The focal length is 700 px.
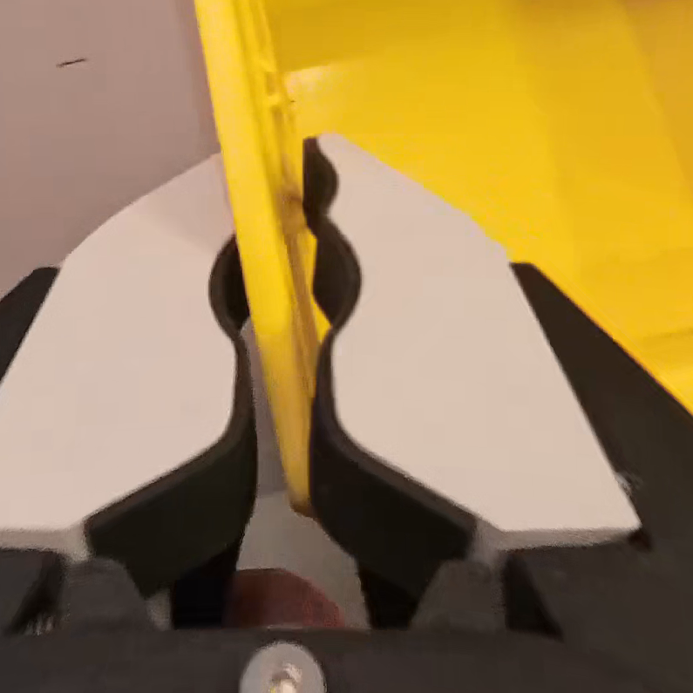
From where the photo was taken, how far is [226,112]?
94mm

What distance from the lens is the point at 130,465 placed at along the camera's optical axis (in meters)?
0.070

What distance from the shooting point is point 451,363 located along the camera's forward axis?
83 mm

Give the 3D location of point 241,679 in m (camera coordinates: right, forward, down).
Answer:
(-0.008, 0.056, 0.023)

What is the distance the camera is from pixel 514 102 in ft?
0.645

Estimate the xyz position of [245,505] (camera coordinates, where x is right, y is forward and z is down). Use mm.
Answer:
(-11, 79, 16)

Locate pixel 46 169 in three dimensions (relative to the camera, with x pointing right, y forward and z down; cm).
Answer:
(-8.7, 19.1, -5.1)

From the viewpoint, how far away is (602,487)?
0.073 m

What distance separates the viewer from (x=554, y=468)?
0.074 meters

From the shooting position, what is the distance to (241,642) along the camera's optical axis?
0.186 ft

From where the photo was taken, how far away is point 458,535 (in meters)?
0.069

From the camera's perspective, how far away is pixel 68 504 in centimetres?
6.7
